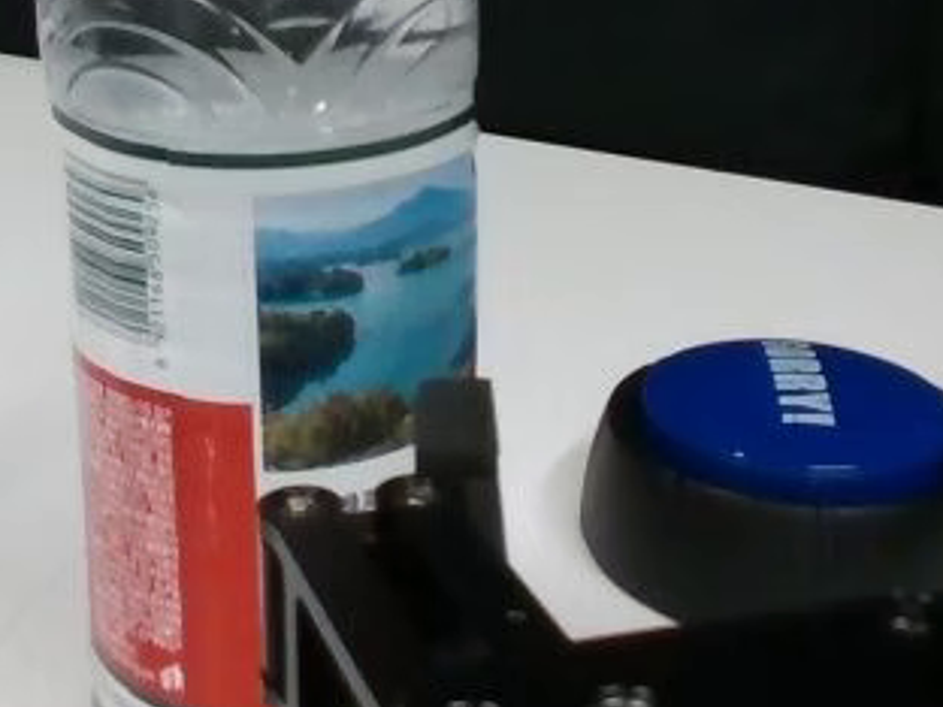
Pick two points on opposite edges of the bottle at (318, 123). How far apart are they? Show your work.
Physical span ≈ 5.9 cm
Edges: (58, 123), (476, 123)
Apparent span = 476 - 58 = 418 px
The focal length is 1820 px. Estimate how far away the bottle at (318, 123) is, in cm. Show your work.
Distance from the camera = focal length · physical span / apparent span = 1820 · 5.9 / 418 = 25.7 cm
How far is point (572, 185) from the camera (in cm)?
62.6
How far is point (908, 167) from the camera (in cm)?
63.1
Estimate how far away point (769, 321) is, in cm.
51.4
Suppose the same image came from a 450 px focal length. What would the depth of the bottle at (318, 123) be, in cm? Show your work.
Distance from the camera = focal length · physical span / apparent span = 450 · 5.9 / 418 = 6.4 cm
